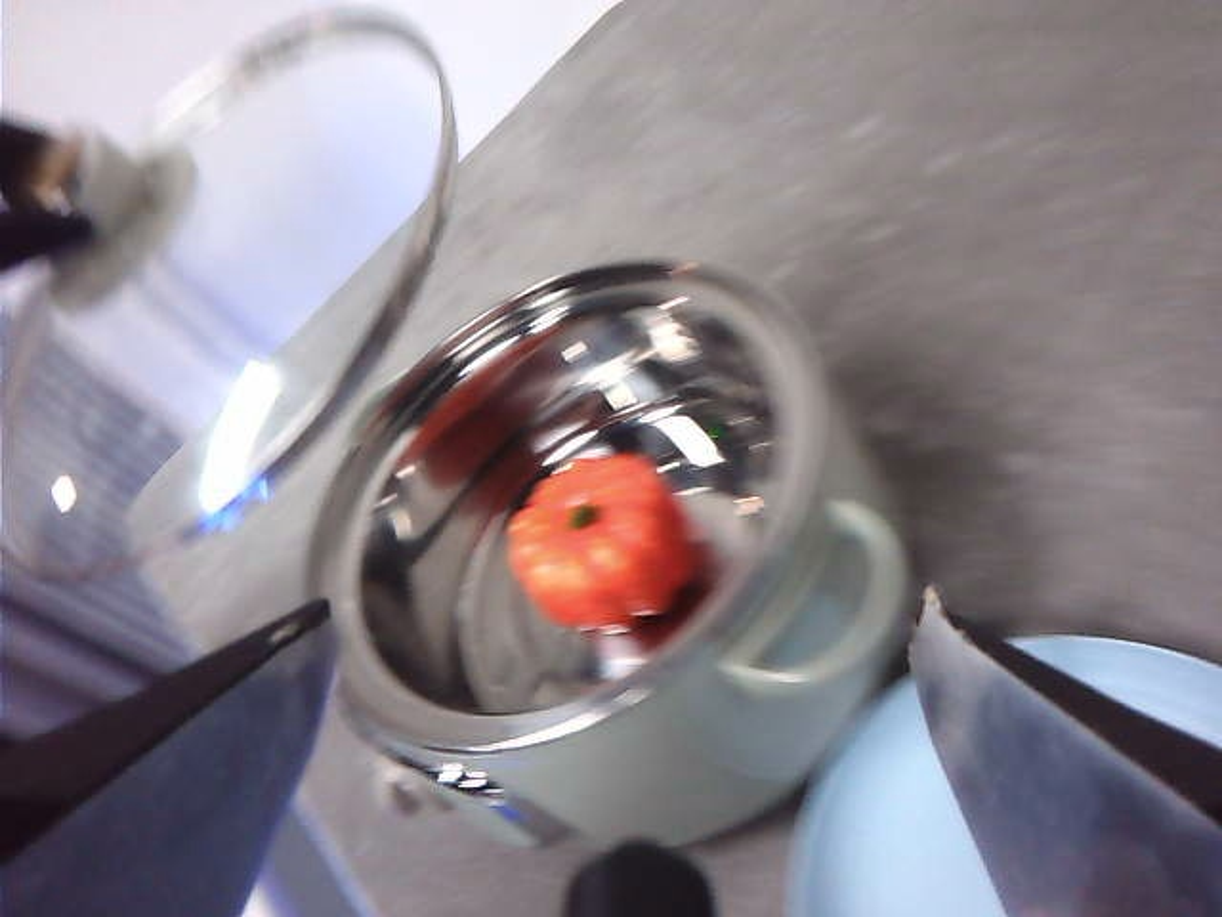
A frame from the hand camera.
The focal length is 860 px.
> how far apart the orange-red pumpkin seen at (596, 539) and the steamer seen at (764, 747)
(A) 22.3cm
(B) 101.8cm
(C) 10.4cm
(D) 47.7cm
C
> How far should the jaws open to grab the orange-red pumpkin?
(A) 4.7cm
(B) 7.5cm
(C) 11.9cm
B
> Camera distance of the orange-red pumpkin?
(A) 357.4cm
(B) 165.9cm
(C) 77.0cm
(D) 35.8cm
D
